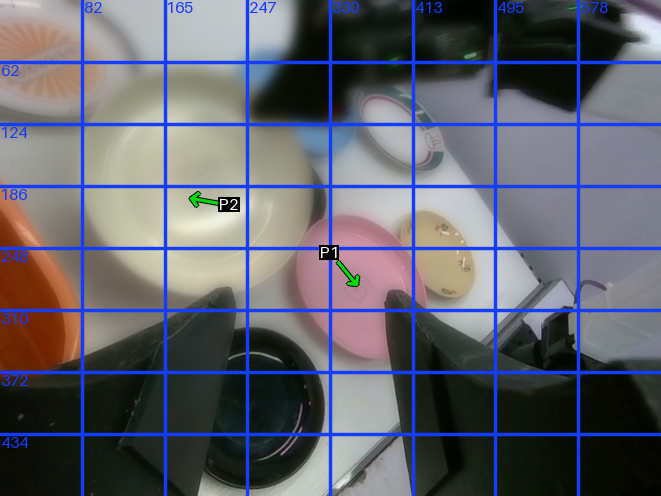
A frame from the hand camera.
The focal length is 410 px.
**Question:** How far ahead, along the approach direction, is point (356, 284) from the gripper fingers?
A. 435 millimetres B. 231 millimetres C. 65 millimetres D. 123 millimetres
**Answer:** B.

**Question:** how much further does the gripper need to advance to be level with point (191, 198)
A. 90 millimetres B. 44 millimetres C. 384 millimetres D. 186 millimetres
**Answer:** D.

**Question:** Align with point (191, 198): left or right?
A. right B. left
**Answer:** B.

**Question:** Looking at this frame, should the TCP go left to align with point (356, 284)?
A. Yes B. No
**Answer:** B.

